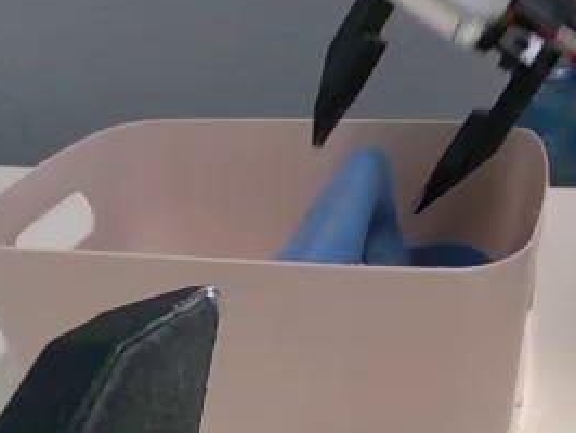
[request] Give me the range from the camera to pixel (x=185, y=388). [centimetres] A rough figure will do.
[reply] The depth is 9 cm.
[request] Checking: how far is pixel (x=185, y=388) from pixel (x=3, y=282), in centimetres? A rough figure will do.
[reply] ~28 cm
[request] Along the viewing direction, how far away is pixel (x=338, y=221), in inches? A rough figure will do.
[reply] About 14 in from the camera.
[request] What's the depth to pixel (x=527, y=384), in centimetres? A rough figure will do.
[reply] Somewhere near 38 cm.
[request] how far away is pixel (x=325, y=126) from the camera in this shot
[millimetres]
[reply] Around 380 mm.
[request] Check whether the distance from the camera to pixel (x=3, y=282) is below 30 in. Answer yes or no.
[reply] yes
